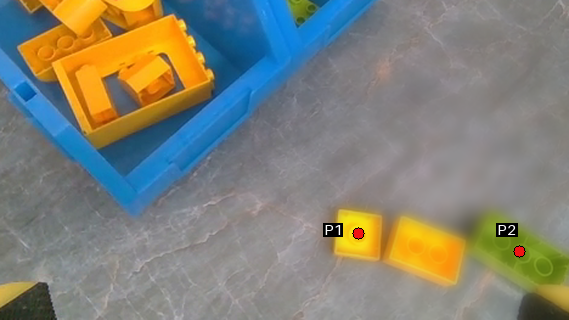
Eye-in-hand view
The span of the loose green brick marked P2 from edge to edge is 3.6 cm.
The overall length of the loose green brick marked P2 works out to 6.7 cm.
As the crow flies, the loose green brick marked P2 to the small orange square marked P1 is 11.6 cm.
